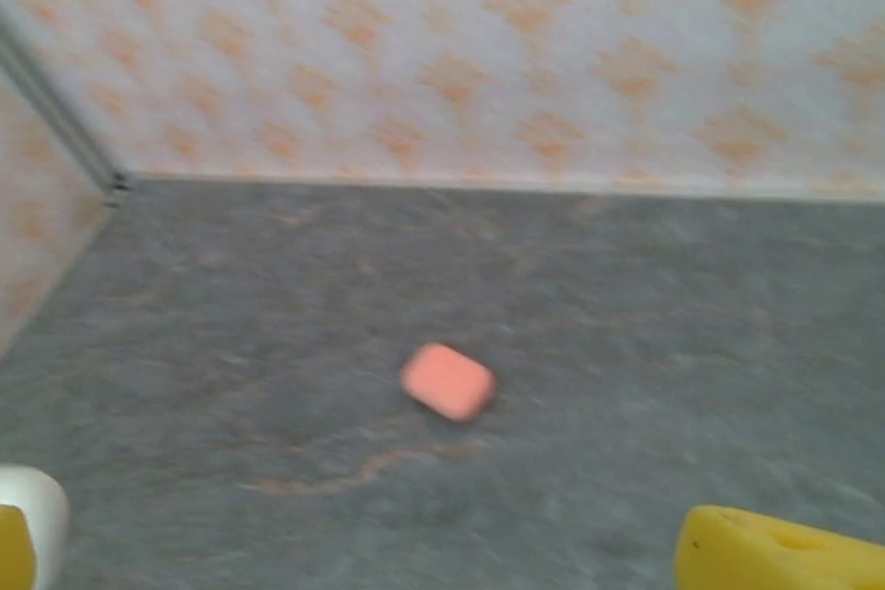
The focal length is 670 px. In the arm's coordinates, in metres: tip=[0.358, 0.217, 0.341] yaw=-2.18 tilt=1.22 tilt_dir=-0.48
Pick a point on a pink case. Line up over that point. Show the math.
Pink case: at (448, 379)
Spot straight below the gripper: below the picture
Offset right in the picture ~ -0.038 m
Offset up in the picture ~ 0.231 m
Picture right, in the arm's axes = (cos(yaw), sin(yaw)) = (cos(-2.18), sin(-2.18)) = (-0.572, -0.820)
Picture up, in the arm's axes = (-sin(yaw), cos(yaw)) = (0.820, -0.572)
Move = offset right * picture right + offset up * picture up = -0.038 * (-0.572, -0.820) + 0.231 * (0.820, -0.572) = (0.211, -0.101) m
New position = tip + move = (0.358, 0.217) + (0.211, -0.101) = (0.569, 0.116) m
Distance to move = sqrt(0.211**2 + (-0.101)**2) = 0.234 m
Lined up before the move (within 0.02 m)? 0.234 >= 0.02, so no
